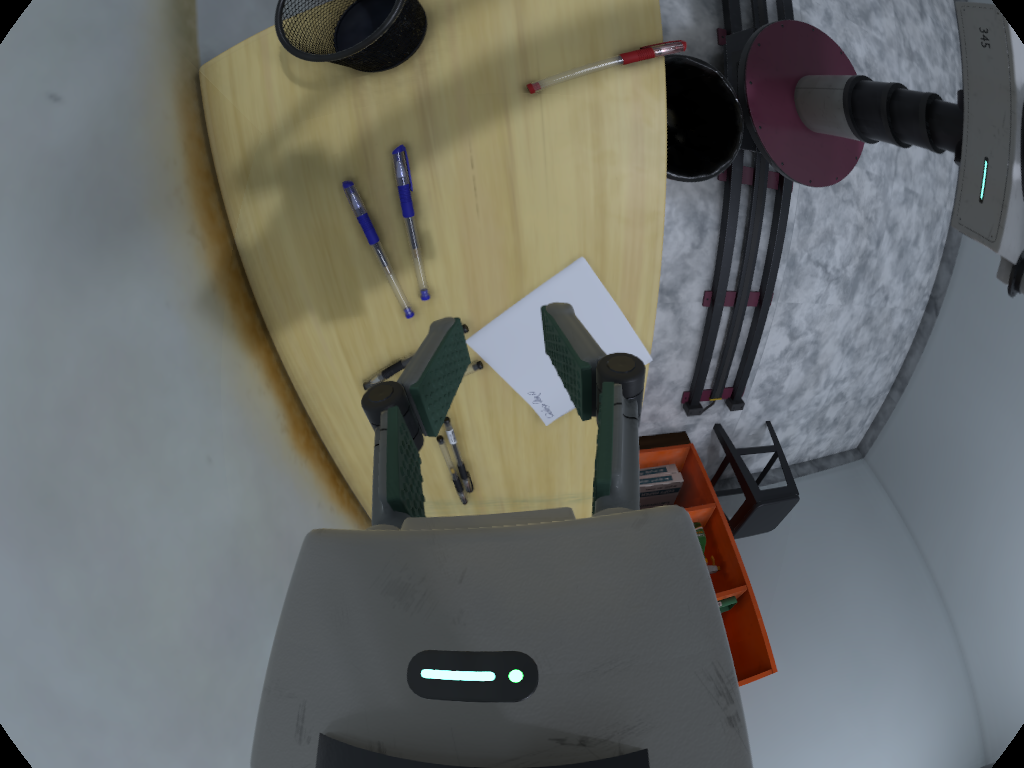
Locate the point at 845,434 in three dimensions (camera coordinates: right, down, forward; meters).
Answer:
(2.114, 0.320, 1.660)

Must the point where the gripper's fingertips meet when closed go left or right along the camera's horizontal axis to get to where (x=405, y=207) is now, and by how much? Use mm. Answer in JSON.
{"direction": "left", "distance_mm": 90}

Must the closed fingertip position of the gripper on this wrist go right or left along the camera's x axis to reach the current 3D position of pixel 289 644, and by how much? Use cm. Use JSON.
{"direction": "left", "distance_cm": 3.5}

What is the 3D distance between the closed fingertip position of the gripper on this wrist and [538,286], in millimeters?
213

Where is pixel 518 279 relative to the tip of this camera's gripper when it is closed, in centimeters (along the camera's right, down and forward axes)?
(1.0, -8.4, 19.1)

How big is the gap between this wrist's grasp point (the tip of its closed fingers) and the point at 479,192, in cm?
20.7

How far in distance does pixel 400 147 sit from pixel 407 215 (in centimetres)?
6.3

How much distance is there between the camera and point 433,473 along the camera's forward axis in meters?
0.523

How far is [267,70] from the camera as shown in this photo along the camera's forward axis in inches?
7.84

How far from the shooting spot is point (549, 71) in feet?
0.749

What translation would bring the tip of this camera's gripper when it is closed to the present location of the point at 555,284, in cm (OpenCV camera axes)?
(4.6, -8.0, 19.2)

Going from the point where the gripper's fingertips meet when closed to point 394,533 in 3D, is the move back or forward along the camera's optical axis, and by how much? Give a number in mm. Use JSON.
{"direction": "back", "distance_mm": 95}

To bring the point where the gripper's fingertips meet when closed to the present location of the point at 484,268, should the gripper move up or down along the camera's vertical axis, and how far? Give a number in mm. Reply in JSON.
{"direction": "up", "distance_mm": 93}

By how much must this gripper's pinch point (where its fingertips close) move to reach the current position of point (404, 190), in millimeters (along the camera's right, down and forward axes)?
(-90, -151, 124)

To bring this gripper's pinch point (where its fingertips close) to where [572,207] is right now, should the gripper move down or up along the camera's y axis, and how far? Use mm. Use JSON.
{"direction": "up", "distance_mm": 142}

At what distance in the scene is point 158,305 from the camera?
21.0cm

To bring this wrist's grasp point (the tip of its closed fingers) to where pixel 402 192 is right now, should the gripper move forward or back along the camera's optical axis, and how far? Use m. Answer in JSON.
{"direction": "forward", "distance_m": 0.125}

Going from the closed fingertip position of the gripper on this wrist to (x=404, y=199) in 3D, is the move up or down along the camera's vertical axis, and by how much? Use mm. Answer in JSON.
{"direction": "up", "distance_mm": 144}
